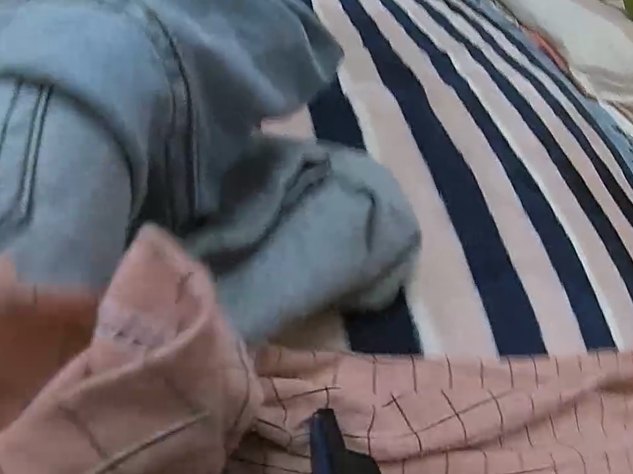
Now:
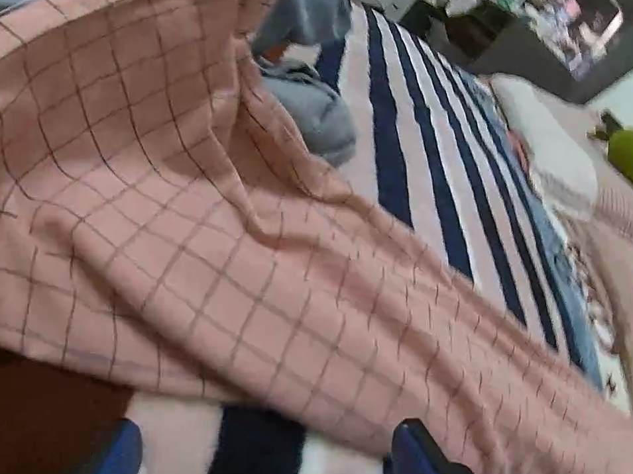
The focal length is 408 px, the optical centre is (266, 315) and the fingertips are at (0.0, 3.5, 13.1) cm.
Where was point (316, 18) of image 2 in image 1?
[285, 76]
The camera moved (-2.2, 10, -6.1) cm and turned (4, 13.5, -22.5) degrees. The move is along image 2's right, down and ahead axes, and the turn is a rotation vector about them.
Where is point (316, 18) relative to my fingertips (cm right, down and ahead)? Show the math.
In image 1: (285, 76)
Lens distortion: too large to triangulate
Depth by eye ≈ 19.1 cm
Right of the camera ≈ 2.9 cm
Down from the camera ≈ -17.4 cm
Offset = (right, down, depth) - fingertips = (2.9, -17.4, 19.1) - (0.0, 3.5, 13.1) = (2.9, -20.9, 6.0) cm
Between the fingers? no
